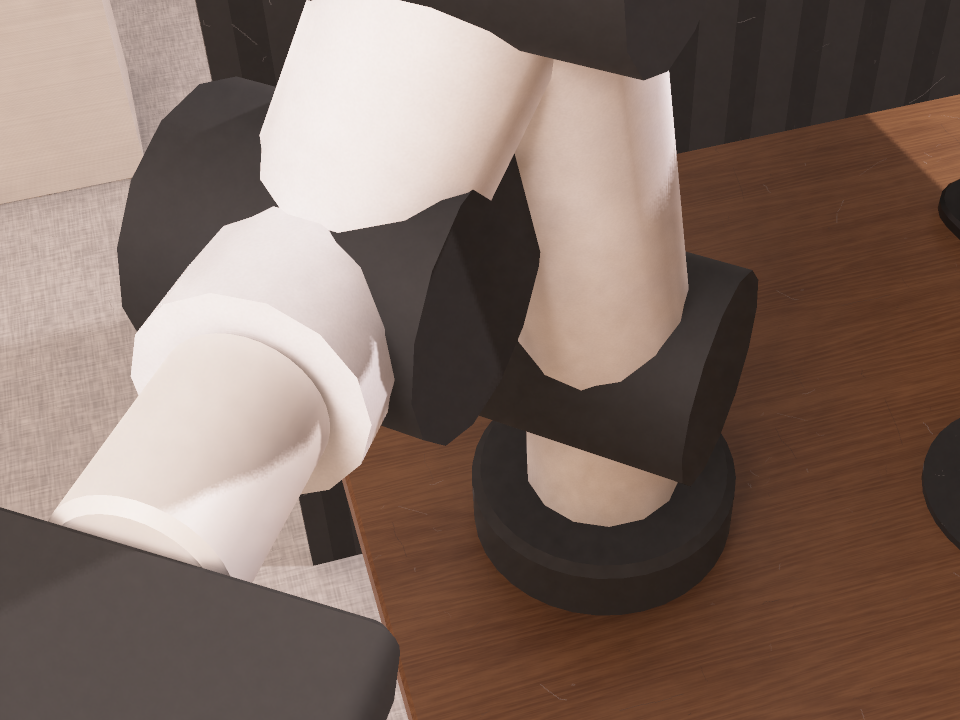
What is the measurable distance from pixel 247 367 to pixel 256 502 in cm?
3.7

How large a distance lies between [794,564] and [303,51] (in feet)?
1.194

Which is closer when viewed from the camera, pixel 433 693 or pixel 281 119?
pixel 281 119

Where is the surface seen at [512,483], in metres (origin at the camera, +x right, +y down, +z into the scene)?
(0.014, 0.054, 0.628)

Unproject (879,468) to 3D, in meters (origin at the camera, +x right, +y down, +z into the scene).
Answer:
(0.187, 0.051, 0.671)

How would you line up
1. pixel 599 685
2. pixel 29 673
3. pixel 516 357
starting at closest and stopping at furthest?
1. pixel 29 673
2. pixel 516 357
3. pixel 599 685

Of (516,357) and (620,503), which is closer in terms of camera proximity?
(516,357)

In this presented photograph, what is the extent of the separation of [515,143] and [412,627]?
29.4 centimetres

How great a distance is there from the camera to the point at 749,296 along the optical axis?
0.567 meters

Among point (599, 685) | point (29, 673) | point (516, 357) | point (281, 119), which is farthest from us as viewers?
point (599, 685)

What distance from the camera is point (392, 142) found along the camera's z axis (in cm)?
36.7

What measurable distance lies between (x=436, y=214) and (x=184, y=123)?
8.4 cm

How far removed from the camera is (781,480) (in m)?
0.668

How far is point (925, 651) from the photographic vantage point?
602 millimetres

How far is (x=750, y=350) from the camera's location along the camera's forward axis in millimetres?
727

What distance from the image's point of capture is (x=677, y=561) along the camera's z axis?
0.601 metres

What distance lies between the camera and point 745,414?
0.697m

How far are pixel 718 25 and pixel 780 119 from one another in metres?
0.126

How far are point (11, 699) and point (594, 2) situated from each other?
19.1cm

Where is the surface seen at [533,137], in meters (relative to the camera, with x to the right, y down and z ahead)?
(0.015, -0.062, 0.398)

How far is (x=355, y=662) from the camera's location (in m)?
0.300

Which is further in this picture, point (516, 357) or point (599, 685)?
point (599, 685)

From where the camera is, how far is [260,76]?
1.053m
